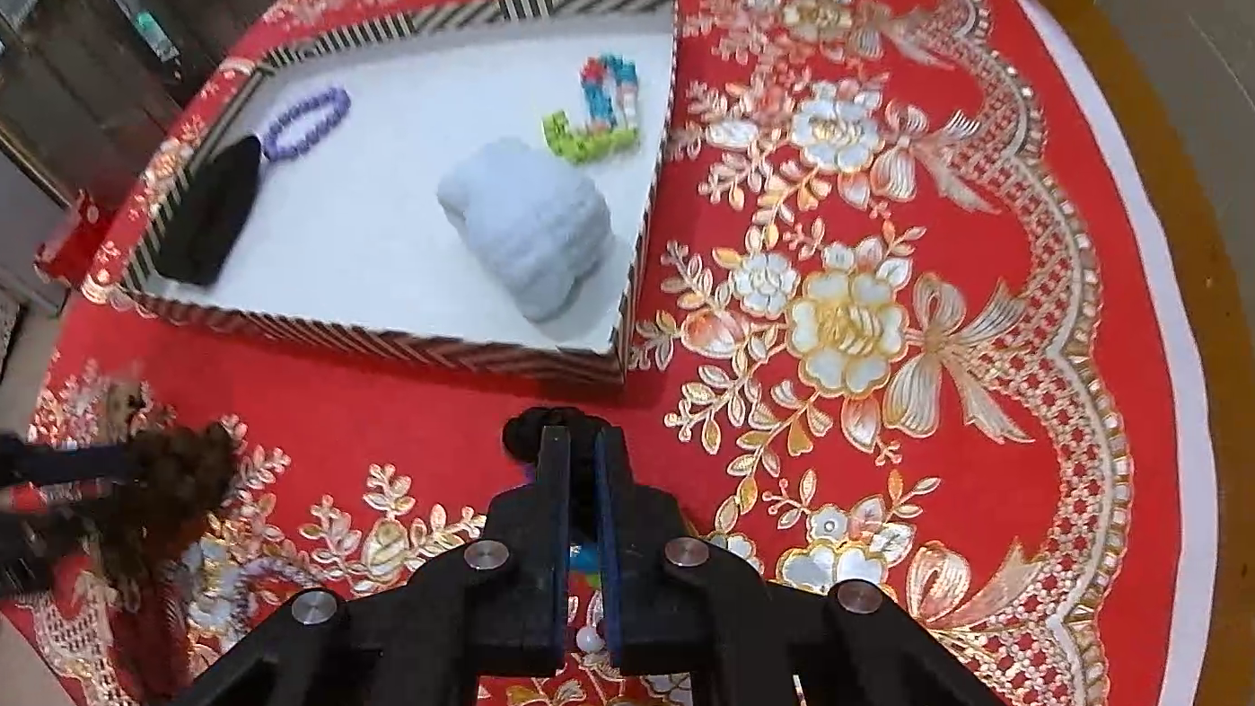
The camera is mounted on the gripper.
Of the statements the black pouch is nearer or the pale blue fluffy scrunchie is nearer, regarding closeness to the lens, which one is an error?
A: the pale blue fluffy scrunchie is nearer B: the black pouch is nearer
B
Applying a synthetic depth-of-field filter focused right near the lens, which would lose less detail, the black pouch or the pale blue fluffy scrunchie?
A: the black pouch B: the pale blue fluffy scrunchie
B
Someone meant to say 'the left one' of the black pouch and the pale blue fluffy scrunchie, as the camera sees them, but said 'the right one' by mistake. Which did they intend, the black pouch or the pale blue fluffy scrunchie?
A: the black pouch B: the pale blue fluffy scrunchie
A
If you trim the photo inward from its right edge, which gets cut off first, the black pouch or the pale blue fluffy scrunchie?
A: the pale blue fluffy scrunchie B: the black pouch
A
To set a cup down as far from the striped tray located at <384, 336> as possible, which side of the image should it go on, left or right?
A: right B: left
A
